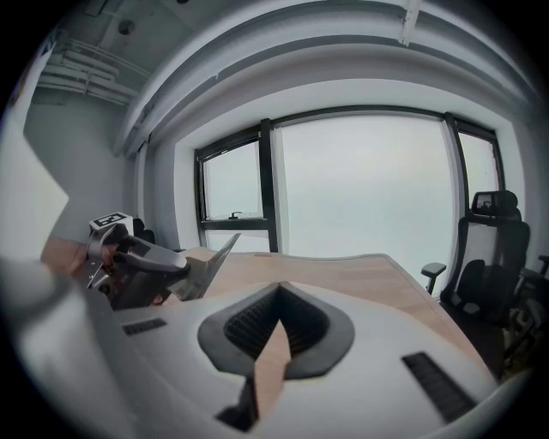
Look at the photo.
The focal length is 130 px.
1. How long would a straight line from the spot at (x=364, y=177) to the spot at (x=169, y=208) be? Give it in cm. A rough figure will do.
Approximately 185 cm.
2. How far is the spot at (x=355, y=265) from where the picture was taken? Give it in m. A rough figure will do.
Approximately 0.51 m.
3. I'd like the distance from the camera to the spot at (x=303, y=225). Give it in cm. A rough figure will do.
Approximately 106 cm.
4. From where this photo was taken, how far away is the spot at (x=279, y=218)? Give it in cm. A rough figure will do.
Approximately 106 cm.
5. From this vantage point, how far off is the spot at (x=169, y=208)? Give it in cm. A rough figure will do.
Approximately 114 cm.
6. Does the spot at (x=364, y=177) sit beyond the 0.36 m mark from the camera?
Yep.
